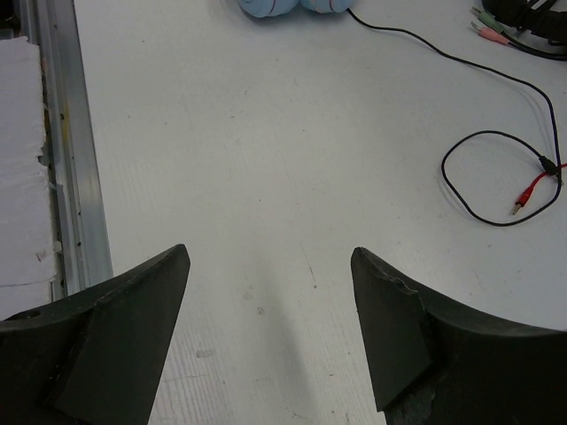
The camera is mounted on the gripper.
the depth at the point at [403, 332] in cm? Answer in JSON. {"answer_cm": 9.1}
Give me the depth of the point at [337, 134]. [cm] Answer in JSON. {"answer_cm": 34.1}
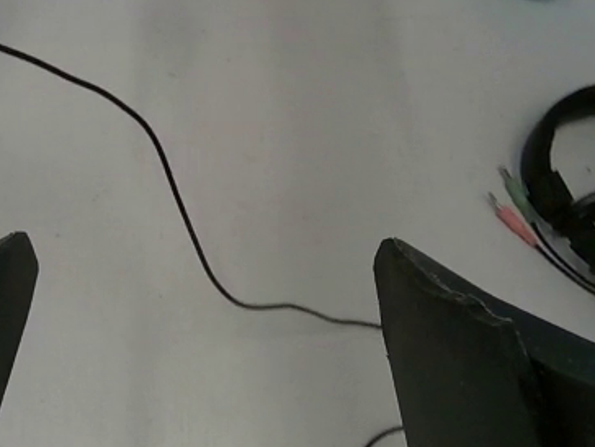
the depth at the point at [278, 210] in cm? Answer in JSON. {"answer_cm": 42.6}
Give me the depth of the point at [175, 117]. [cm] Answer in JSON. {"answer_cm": 43.1}
